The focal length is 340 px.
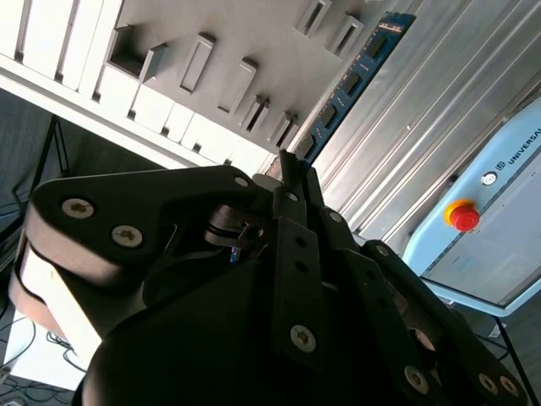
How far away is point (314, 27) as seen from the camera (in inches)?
11.89

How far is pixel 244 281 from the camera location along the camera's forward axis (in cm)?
8.2

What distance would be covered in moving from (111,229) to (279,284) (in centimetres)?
4.0

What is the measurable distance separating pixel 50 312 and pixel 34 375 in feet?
7.746

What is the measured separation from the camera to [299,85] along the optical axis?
34.9cm

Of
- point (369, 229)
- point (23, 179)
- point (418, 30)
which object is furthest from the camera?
point (23, 179)

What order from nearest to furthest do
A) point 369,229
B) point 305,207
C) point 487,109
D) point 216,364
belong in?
1. point 216,364
2. point 305,207
3. point 487,109
4. point 369,229

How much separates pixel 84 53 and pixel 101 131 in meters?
0.083

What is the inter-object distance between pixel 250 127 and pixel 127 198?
28.3 centimetres

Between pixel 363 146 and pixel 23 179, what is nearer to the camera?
pixel 363 146

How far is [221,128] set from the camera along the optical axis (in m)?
0.378

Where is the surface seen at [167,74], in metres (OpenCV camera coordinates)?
(-0.104, -0.129, 0.342)

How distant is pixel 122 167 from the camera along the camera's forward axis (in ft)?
4.281

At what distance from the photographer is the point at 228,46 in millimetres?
329

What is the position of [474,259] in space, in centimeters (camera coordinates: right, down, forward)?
(26.9, 7.7, 43.6)

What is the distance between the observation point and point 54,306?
0.077 m

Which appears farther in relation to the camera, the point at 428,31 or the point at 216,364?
the point at 428,31

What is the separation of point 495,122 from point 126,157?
121.9 cm

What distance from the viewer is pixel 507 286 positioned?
1.529ft

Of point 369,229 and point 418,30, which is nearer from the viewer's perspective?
point 418,30

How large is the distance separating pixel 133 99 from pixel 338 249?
0.332 m

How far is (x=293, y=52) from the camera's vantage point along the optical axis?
1.090 feet

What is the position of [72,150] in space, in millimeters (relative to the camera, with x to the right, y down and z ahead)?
(-754, -188, 1270)
